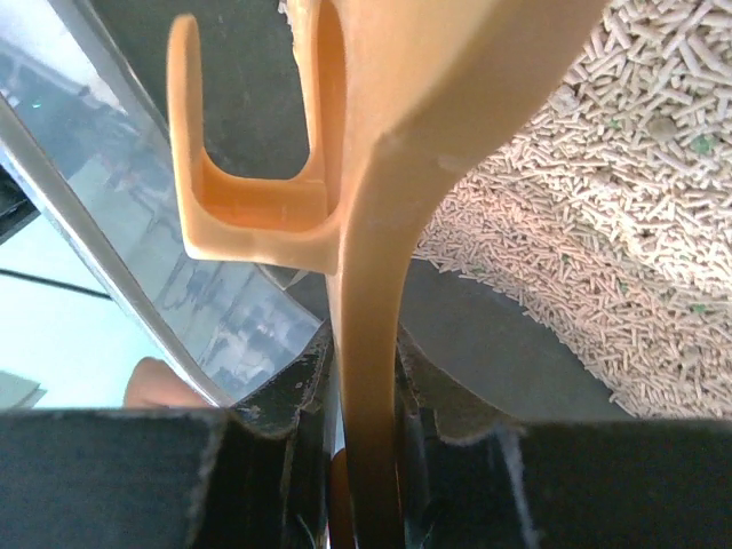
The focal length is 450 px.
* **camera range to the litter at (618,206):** 0.124 metres.
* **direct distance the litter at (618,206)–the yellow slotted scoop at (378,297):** 0.085 metres.
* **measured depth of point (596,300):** 0.163 metres.
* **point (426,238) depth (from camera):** 0.197 metres.
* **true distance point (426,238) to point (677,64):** 0.120 metres.
